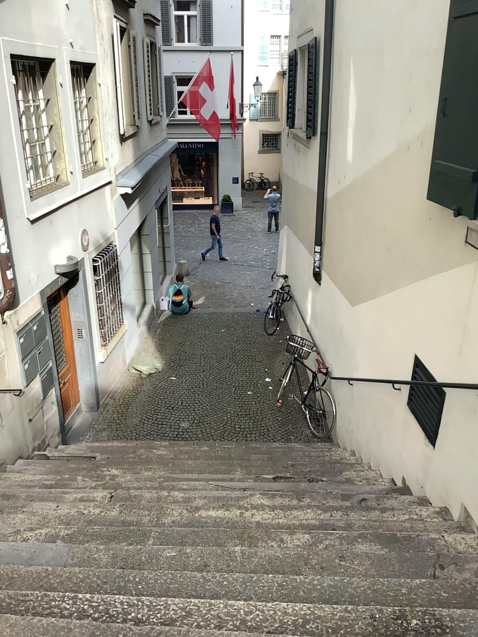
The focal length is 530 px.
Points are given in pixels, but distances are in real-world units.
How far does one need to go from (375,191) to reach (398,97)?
0.79 meters

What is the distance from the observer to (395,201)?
4.28 meters

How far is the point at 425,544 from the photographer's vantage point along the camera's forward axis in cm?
279

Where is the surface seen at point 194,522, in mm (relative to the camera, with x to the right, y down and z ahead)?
(-260, 1252, 3137)

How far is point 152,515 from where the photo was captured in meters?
3.32

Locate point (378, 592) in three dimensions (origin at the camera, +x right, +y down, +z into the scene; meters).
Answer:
(0.57, 1.15, 2.17)

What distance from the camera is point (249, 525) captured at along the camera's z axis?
3.08 m

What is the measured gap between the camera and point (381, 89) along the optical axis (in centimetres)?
417

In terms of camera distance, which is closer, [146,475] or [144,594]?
[144,594]

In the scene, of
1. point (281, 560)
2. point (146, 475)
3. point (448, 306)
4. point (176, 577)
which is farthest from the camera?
point (146, 475)

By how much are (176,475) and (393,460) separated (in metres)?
1.86

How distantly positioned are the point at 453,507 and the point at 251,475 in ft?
5.78

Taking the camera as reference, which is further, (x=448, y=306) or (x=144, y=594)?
(x=448, y=306)

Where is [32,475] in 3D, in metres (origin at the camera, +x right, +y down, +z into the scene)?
(-1.77, 1.41, 4.55)

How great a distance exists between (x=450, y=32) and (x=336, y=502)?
3.06 meters

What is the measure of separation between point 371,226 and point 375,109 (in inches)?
38.6

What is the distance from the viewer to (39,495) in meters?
3.89

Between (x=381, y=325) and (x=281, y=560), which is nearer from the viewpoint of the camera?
(x=281, y=560)

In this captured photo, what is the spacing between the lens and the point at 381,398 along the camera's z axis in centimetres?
473

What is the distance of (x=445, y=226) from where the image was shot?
11.7 ft

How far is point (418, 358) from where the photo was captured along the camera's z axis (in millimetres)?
3973

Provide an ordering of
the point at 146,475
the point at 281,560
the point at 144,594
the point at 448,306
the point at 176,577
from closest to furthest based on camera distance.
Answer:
the point at 144,594 → the point at 176,577 → the point at 281,560 → the point at 448,306 → the point at 146,475

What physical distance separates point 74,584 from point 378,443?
10.7 ft
